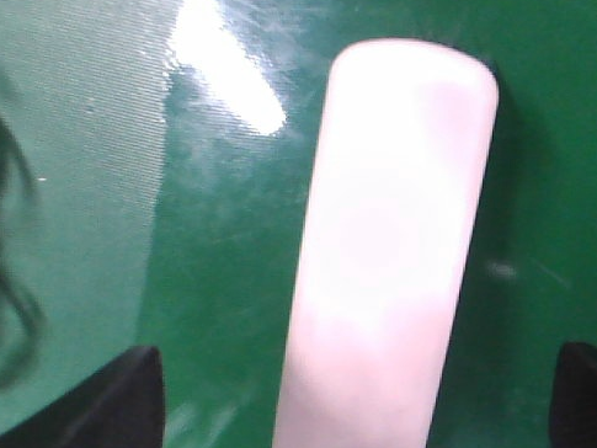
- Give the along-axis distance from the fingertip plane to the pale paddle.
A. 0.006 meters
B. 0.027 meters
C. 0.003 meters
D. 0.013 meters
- B.
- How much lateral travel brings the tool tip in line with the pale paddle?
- 0.006 meters right
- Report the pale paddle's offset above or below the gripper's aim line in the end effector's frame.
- 0.014 meters up
